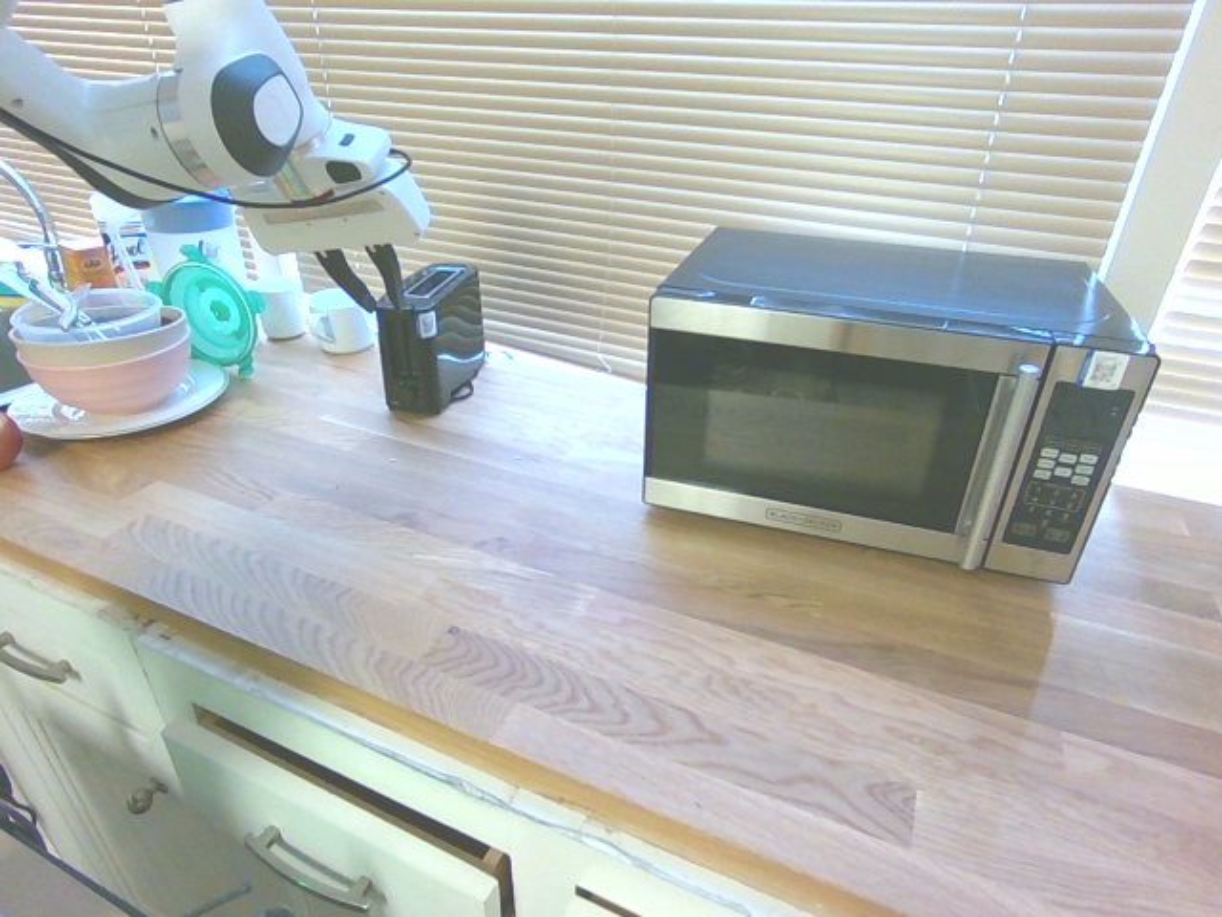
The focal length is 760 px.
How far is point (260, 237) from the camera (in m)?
0.811
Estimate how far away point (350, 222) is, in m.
0.779
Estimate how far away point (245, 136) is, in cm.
59.7
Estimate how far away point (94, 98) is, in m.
0.597
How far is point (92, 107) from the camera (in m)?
0.594
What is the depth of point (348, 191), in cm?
74.7
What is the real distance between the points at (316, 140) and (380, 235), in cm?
11.1
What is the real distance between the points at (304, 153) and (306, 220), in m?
0.095
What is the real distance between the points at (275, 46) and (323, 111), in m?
0.069
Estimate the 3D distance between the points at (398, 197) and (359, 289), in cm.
15.5
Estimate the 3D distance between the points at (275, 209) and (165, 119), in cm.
19.5
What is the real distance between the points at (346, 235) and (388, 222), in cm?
5.5
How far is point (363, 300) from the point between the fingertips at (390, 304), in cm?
3.0
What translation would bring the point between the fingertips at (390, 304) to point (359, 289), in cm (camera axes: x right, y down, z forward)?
-2.7, -1.2, -2.7
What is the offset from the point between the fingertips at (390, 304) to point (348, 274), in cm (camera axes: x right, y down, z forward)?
-3.4, -2.5, -4.3
